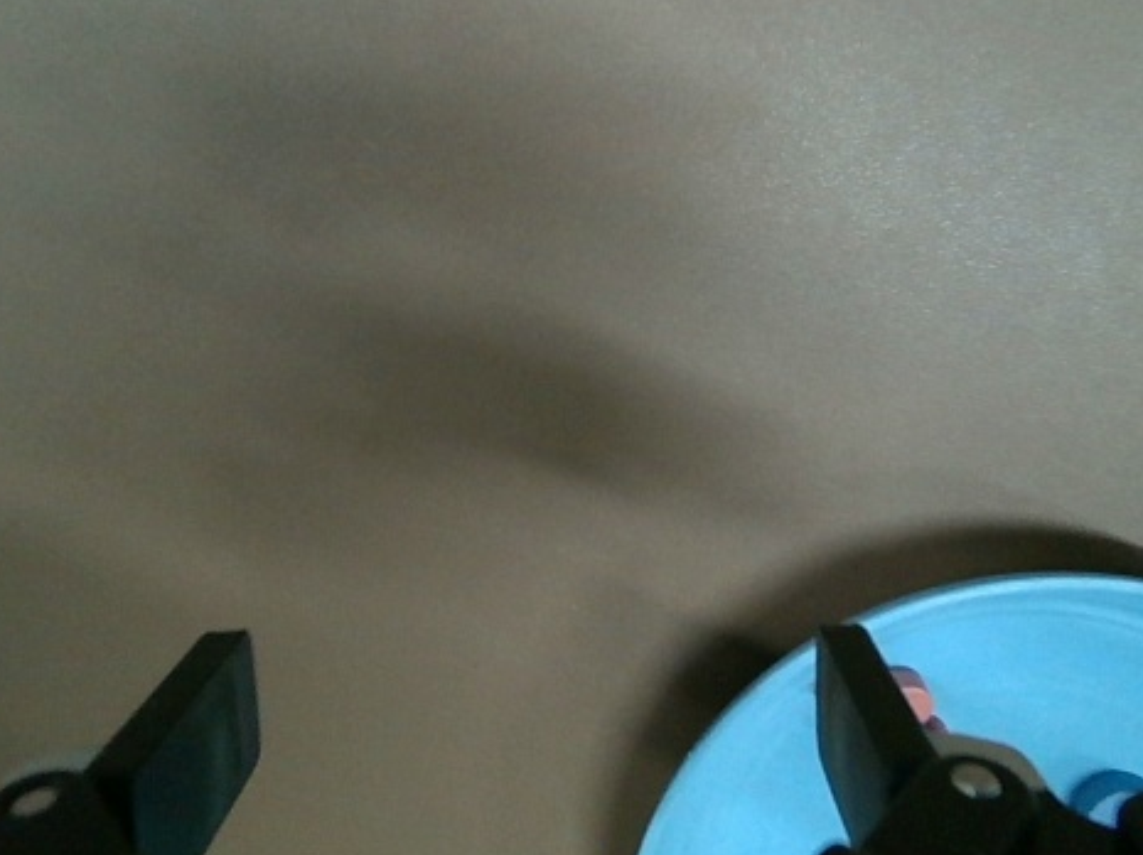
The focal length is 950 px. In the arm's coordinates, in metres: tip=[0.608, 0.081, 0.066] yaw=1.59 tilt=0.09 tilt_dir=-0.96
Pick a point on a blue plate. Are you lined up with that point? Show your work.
Blue plate: pixel (1131, 684)
Spot straight below the gripper: (574, 491)
Gap right in the image ≈ 0.134 m
Gap up in the image ≈ -0.046 m
Image right, in the arm's axes = (cos(yaw), sin(yaw)) = (cos(1.59), sin(1.59)) = (-0.019, 1.000)
Image up, in the arm's axes = (-sin(yaw), cos(yaw)) = (-1.000, -0.019)
Move = gap right × image right + gap up × image up = 0.134 × (-0.019, 1.000) + (-0.046) × (-1.000, -0.019) = (0.043, 0.135) m
Target = tip + move = (0.608, 0.081) + (0.043, 0.135) = (0.651, 0.216) m
Distance to move = √(0.043² + 0.135²) = 0.142 m
Lined up (within 0.02 m)? 0.142 ≥ 0.02, so no
